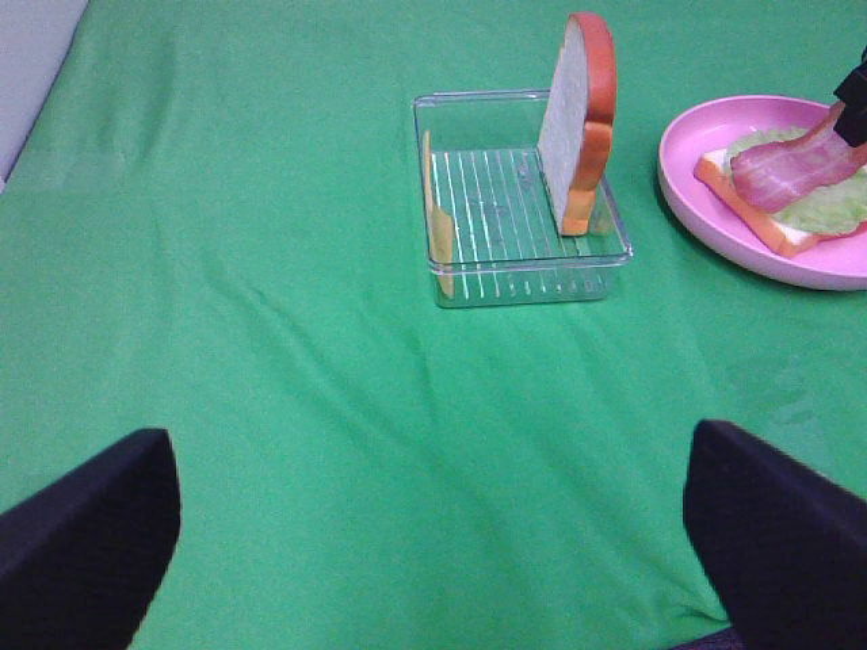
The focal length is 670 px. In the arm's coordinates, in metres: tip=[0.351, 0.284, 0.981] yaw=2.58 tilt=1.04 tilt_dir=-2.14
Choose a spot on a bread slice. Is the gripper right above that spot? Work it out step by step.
Bread slice: pixel (576, 132)
Spot straight below the gripper: below the image
Offset right in the image ~ 0.104 m
Offset up in the image ~ 0.316 m
Image right, in the arm's axes = (cos(yaw), sin(yaw)) = (cos(2.58), sin(2.58)) = (-0.846, 0.533)
Image up, in the arm's axes = (-sin(yaw), cos(yaw)) = (-0.533, -0.846)
Move = offset right * image right + offset up * image up = 0.104 * (-0.846, 0.533) + 0.316 * (-0.533, -0.846) = (-0.256, -0.212) m
New position = tip + move = (0.351, 0.284) + (-0.256, -0.212) = (0.095, 0.072) m
Length of the move = sqrt((-0.256)**2 + (-0.212)**2) = 0.332 m
Lined up (within 0.02 m)? 0.332 >= 0.02, so no
